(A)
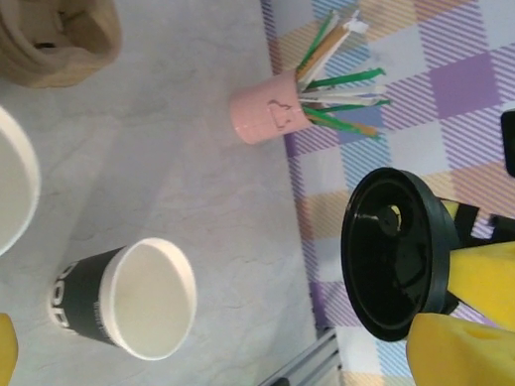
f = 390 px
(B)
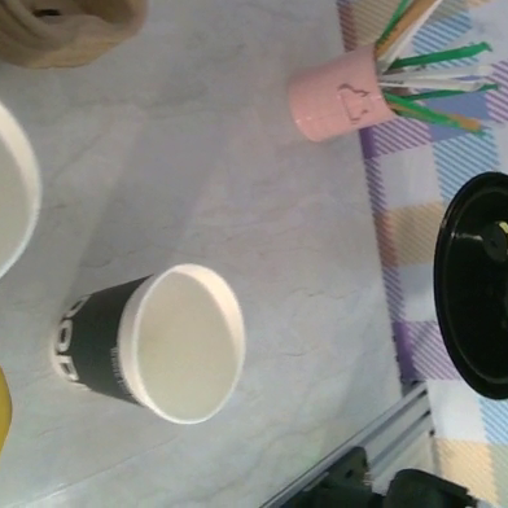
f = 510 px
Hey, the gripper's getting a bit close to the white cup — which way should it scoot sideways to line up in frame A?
left
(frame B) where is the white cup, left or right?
left
